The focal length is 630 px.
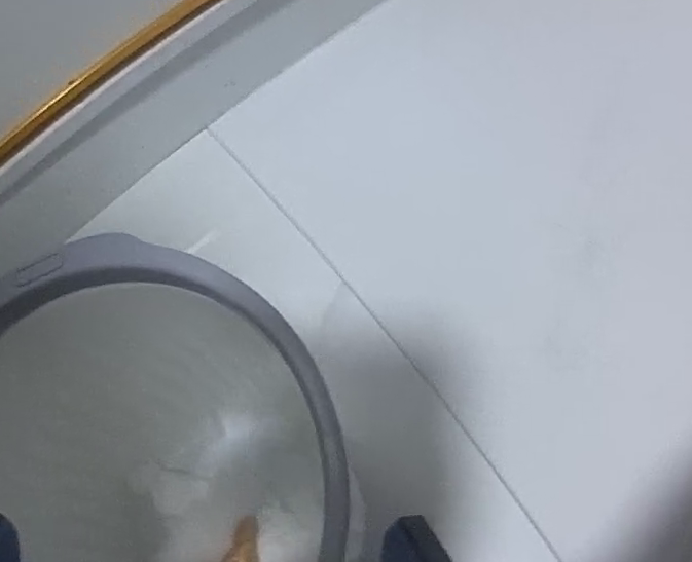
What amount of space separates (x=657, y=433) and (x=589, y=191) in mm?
178

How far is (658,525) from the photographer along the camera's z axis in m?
0.36

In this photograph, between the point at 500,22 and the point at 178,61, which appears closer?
the point at 178,61

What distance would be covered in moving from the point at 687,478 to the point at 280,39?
0.45m

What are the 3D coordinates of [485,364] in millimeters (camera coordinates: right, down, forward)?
(95, 53, 416)

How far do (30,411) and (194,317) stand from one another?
10.6 cm

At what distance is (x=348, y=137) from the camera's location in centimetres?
49.8

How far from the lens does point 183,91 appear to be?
47.6 centimetres

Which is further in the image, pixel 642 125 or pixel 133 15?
pixel 642 125

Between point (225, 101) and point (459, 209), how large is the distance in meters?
0.21

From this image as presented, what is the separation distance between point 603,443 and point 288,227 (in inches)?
10.70

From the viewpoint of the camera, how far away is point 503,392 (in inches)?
16.04

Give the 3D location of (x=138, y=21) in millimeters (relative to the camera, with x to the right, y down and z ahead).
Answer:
(-137, -189, 408)

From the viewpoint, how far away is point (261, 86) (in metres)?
0.53

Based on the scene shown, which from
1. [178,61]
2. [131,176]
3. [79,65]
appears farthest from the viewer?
[131,176]

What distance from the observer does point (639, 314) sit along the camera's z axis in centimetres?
41.1

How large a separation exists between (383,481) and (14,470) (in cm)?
22.9

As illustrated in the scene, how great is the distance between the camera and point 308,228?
47.3cm

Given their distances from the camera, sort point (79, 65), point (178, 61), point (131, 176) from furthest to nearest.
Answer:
point (131, 176) > point (178, 61) > point (79, 65)

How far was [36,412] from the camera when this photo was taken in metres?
0.27

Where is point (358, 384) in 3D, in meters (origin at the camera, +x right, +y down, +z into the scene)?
(0.009, 0.069, 0.424)

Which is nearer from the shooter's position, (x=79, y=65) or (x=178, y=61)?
(x=79, y=65)

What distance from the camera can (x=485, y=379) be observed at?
412mm
